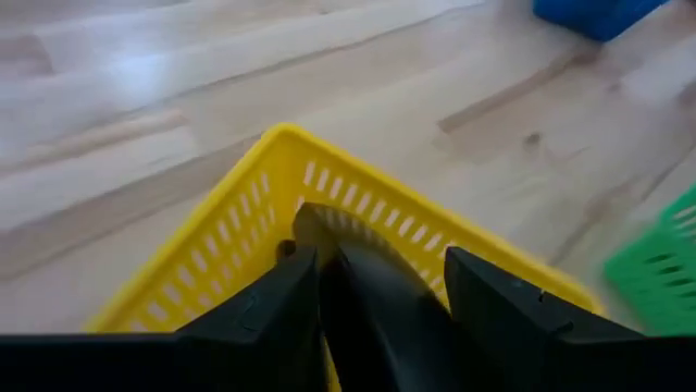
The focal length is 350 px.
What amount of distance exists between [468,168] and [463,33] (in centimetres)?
17.0

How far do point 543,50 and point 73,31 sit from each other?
425mm

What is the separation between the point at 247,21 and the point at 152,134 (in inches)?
5.22

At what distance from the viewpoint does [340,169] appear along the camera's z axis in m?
0.168

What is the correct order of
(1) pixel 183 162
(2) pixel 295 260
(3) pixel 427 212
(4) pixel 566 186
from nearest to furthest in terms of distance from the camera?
(2) pixel 295 260 → (3) pixel 427 212 → (1) pixel 183 162 → (4) pixel 566 186

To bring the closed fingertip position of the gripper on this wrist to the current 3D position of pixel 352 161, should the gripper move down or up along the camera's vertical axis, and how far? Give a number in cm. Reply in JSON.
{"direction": "up", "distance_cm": 3.7}

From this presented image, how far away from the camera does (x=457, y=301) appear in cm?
9.4

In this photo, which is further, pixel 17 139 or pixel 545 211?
pixel 545 211

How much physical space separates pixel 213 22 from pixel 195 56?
0.137 ft

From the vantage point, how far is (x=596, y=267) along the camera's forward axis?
0.252 meters

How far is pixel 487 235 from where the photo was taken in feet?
0.536

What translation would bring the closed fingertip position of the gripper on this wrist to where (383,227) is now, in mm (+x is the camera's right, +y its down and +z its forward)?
(6, -5, 69)

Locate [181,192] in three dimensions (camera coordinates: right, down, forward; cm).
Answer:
(-10.2, -0.4, 21.0)

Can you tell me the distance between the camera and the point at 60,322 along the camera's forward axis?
0.165 metres

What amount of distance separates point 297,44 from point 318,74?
0.121ft

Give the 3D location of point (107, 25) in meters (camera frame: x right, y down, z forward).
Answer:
(-0.179, -0.128, 0.256)

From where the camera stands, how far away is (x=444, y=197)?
25.2 cm

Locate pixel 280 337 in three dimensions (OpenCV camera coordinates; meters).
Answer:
(-0.014, 0.027, 0.068)

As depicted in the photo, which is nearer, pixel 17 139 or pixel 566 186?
pixel 17 139

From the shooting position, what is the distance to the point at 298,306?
8.0 cm

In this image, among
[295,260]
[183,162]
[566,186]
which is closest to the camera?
[295,260]

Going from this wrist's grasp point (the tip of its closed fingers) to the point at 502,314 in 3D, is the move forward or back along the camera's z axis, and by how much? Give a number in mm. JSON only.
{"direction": "back", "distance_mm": 37}

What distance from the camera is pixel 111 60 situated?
0.243m

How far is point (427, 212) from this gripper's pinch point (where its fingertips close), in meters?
0.063

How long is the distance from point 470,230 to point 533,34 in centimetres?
33.2

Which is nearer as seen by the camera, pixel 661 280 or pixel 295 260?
pixel 295 260

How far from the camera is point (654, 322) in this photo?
0.700 feet
